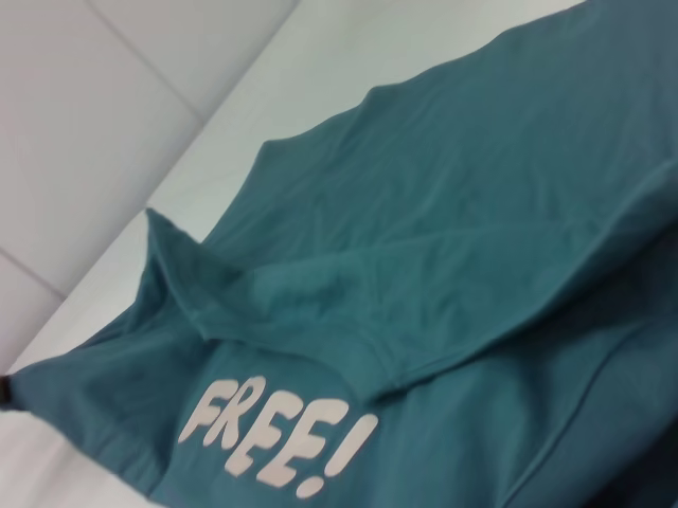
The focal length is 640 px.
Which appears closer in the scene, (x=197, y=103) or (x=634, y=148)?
(x=634, y=148)

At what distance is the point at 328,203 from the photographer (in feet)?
1.701

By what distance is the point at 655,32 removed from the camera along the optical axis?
14.92 inches

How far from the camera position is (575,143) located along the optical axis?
1.171 ft

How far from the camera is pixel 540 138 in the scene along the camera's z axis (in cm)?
38.5

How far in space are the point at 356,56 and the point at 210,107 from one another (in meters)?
0.451

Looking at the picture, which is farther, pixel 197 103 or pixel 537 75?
pixel 197 103

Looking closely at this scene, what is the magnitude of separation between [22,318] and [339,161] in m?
0.596

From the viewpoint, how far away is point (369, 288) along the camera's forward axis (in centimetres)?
38.1

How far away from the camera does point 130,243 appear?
889mm

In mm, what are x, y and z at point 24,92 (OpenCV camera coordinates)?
(-464, -238, 939)

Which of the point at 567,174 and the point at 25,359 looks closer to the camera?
the point at 567,174

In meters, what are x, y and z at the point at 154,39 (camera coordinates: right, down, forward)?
(-0.317, -0.360, 1.075)

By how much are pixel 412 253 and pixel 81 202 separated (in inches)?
29.57

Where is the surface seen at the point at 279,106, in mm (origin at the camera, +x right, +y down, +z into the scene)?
(-87, -198, 847)

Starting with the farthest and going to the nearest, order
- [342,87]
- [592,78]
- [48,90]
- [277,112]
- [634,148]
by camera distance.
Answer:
[48,90]
[277,112]
[342,87]
[592,78]
[634,148]

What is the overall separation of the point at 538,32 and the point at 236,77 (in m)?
0.788

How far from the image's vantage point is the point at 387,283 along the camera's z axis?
1.224ft

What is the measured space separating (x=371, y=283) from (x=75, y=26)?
830 mm

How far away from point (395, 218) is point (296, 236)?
0.116 metres

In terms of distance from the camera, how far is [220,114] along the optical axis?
3.499 feet

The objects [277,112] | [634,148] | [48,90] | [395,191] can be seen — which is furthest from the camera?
[48,90]

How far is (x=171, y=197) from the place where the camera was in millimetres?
912
